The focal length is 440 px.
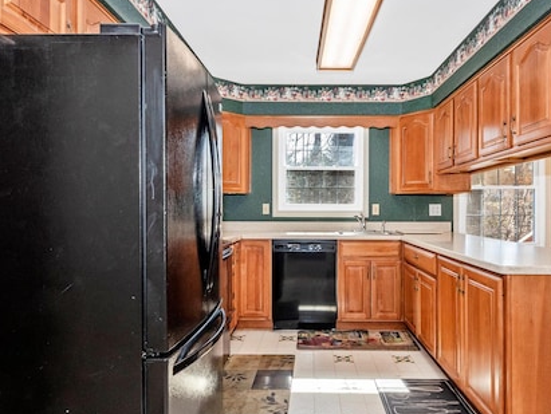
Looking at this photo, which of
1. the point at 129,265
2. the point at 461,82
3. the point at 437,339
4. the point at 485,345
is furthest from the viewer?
the point at 461,82

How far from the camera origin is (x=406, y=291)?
3770 mm

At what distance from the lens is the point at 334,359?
3210mm

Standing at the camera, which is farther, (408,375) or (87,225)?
(408,375)

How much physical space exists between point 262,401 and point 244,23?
7.95 feet

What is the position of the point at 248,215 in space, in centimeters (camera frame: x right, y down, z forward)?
(-27, 9, 472)

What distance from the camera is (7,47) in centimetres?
134

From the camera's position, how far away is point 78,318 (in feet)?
4.28

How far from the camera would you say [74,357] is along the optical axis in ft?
4.29

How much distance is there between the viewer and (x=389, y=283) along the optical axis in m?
3.91

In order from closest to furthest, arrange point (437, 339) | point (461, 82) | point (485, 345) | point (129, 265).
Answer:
point (129, 265), point (485, 345), point (437, 339), point (461, 82)

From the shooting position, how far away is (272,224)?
4689 millimetres

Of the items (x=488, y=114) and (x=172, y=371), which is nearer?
(x=172, y=371)

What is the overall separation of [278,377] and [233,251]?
125 centimetres

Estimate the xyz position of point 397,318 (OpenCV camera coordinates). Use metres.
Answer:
(1.10, 1.00, 3.88)

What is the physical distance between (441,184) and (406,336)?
1466 mm

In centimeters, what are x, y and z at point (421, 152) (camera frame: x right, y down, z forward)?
(142, -53, 426)

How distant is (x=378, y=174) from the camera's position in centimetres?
460

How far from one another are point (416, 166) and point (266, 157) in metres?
1.53

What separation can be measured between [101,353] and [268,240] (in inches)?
110

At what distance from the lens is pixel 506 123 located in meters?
2.64

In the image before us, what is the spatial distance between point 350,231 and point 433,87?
5.24 ft
